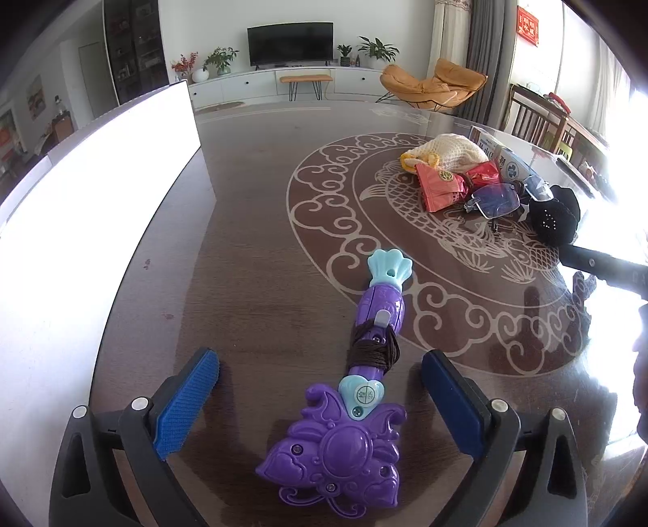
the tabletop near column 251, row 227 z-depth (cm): 16.2
